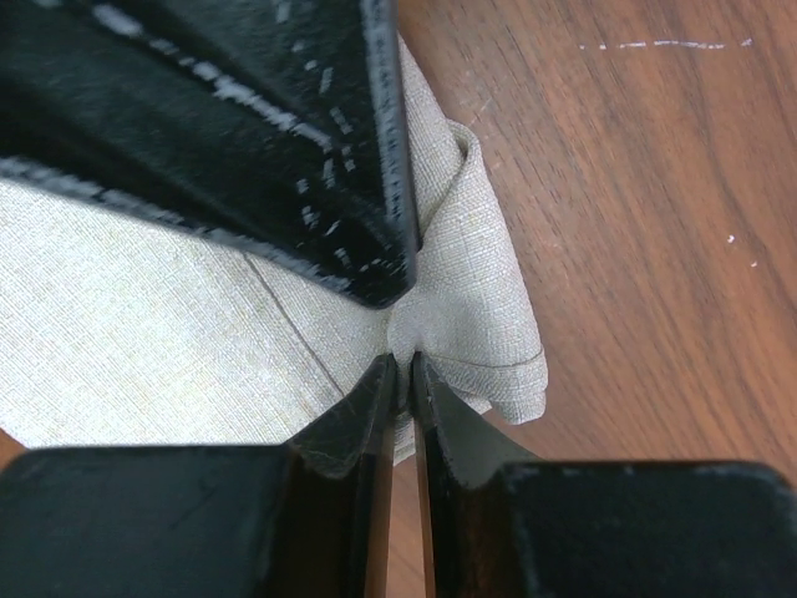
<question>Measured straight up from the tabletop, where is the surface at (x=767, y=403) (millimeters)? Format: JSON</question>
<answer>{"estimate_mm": 0}</answer>
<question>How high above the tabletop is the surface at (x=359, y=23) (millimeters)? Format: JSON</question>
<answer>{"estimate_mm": 73}</answer>
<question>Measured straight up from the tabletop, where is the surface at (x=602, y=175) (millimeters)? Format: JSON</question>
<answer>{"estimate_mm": 0}</answer>
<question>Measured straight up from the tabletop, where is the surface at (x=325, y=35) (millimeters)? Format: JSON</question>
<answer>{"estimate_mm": 73}</answer>
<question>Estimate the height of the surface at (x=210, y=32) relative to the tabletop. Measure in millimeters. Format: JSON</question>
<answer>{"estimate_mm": 75}</answer>
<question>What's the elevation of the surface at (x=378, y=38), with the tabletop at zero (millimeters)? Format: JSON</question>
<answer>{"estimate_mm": 73}</answer>
